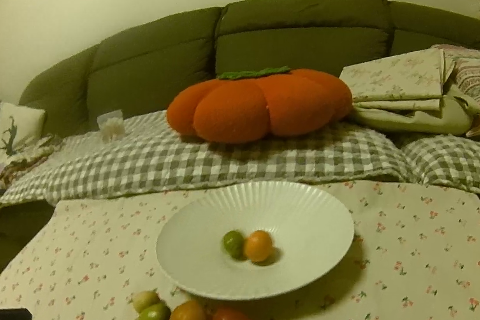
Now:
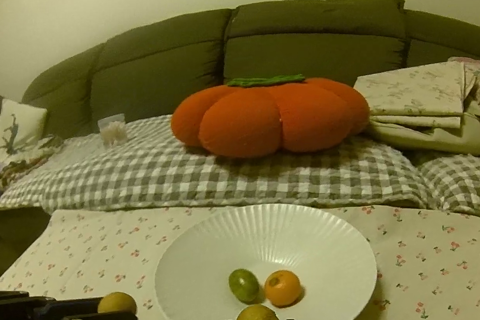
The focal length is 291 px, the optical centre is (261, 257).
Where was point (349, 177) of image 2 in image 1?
[332, 157]
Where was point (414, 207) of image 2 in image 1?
[393, 181]
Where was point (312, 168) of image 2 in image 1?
[299, 150]
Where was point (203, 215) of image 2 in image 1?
[198, 196]
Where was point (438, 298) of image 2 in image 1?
[416, 259]
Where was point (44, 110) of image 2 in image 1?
[41, 111]
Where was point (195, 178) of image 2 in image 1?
[190, 164]
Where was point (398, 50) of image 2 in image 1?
[382, 40]
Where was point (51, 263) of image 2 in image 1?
[58, 247]
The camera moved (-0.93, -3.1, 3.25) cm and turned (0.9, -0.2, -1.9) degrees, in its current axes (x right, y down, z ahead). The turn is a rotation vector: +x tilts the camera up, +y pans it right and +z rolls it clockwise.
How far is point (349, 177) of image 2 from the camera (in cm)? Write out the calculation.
Same point in image 1: (332, 157)
Lens distortion: too large to triangulate
Depth by eye ≈ 40.4 cm
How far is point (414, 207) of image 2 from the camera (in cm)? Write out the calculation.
Same point in image 1: (393, 181)
Lens distortion: too large to triangulate
Depth by eye ≈ 36.3 cm
